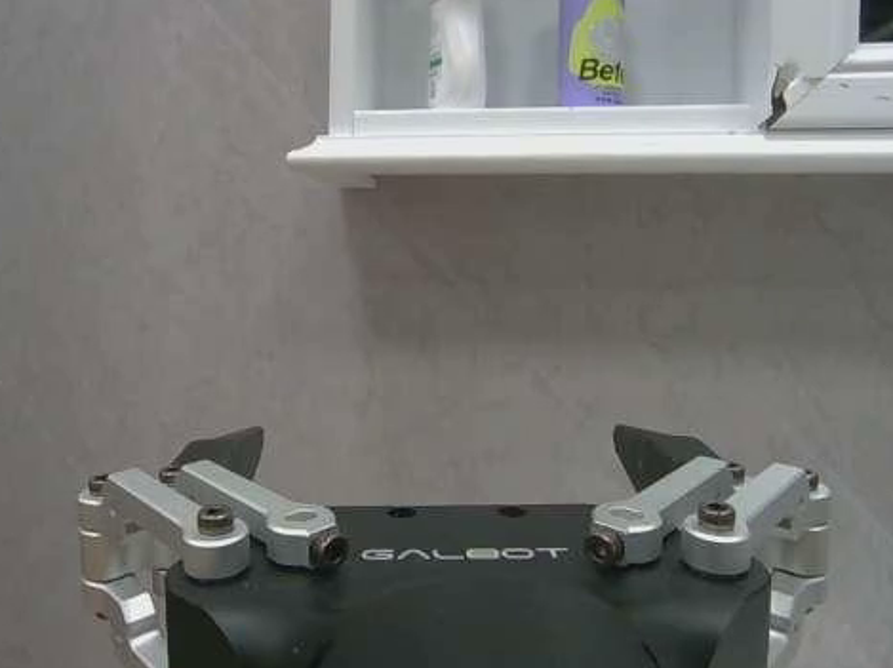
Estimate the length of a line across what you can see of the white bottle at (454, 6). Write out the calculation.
Real size ≈ 3.4 cm
Opposite edges: (431, 6), (480, 6)
Apparent size = 480 − 431 = 49 px
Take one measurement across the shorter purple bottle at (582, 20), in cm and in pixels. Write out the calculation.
Real size ≈ 4.1 cm
Opposite edges: (560, 20), (623, 20)
Apparent size = 623 − 560 = 63 px
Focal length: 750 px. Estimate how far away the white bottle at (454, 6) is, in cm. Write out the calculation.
Depth = focal length × real size / apparent size = 750 × 3.4 / 49 = 52.0 cm
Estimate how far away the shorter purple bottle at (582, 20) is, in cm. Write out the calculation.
Depth = focal length × real size / apparent size = 750 × 4.1 / 63 = 48.8 cm
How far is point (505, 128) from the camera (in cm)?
47.9
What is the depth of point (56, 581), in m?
0.660
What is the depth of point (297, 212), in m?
0.612
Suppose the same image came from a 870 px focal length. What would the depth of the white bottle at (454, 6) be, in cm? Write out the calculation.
Depth = focal length × real size / apparent size = 870 × 3.4 / 49 = 60.4 cm
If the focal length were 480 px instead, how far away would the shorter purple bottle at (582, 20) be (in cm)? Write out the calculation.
Depth = focal length × real size / apparent size = 480 × 4.1 / 63 = 31.2 cm
